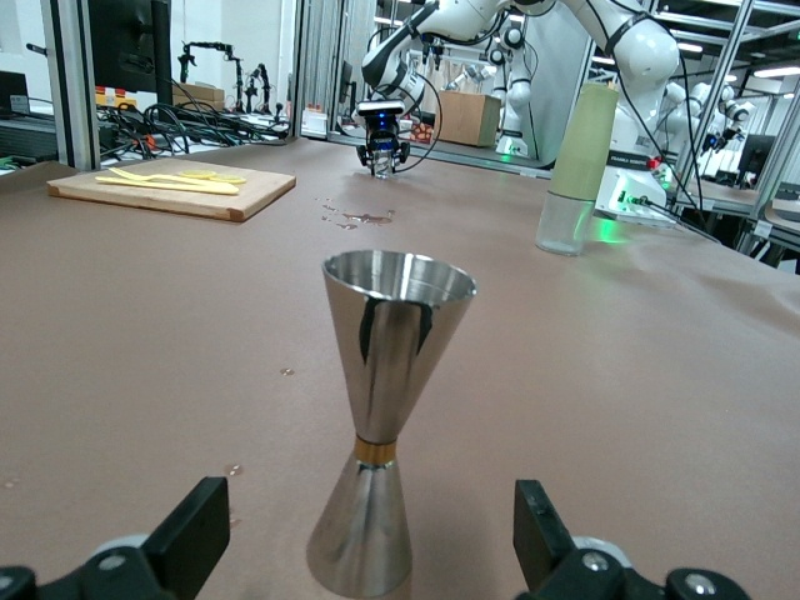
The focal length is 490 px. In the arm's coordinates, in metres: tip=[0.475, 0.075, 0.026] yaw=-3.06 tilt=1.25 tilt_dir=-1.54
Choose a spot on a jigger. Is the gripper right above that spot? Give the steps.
Jigger: pixel (386, 413)
Where the gripper would land: (374, 488)
Offset right in the image: about 0.001 m
Offset up in the image: about 0.004 m
Image right, in the arm's axes = (cos(yaw), sin(yaw)) = (cos(-3.06), sin(-3.06)) = (-0.997, -0.082)
Image up, in the arm's axes = (-sin(yaw), cos(yaw)) = (0.082, -0.997)
Move = offset right * image right + offset up * image up = 0.001 * (-0.997, -0.082) + 0.004 * (0.082, -0.997) = (-0.001, -0.004) m
Goal = tip + move = (0.475, 0.075) + (-0.001, -0.004) = (0.474, 0.071) m
Length of the move = sqrt((-0.001)^2 + (-0.004)^2) = 0.004 m
Lined up (within 0.02 m)? 0.004 < 0.02, so yes
